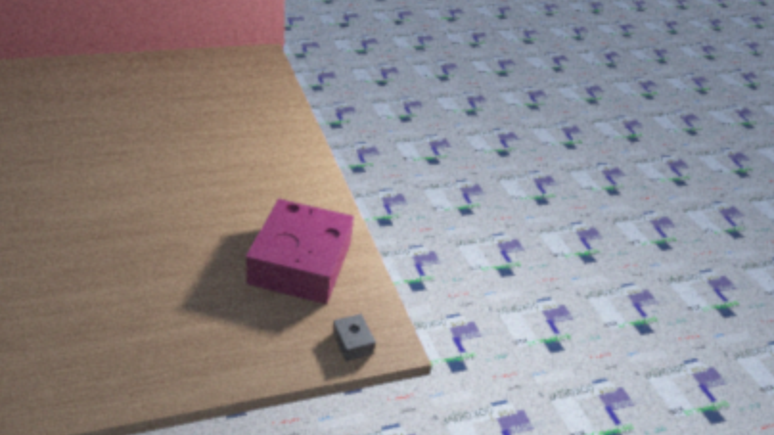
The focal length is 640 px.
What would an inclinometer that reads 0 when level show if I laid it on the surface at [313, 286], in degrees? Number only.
90
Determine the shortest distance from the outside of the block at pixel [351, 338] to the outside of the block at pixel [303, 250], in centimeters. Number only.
6.0
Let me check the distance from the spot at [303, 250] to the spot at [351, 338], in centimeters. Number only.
18.6
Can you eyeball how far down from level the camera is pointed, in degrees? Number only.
40
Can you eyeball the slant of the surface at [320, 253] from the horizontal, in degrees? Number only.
0
